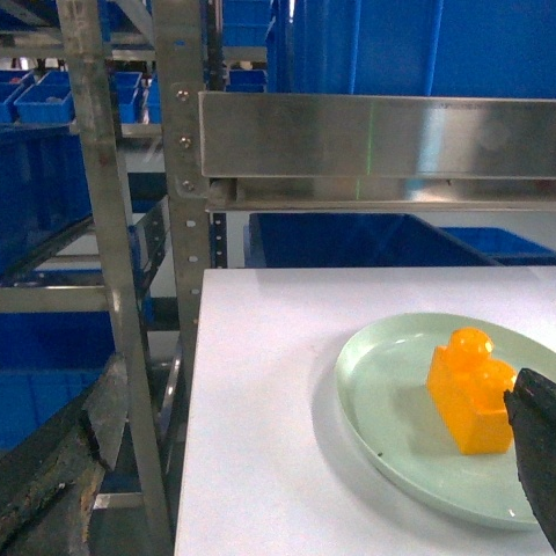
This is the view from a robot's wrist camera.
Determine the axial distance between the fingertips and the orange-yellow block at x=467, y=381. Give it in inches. 5.5
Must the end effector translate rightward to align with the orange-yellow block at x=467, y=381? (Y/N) Y
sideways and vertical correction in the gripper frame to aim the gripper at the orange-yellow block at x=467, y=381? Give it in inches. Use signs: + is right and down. 4.4, 4.9
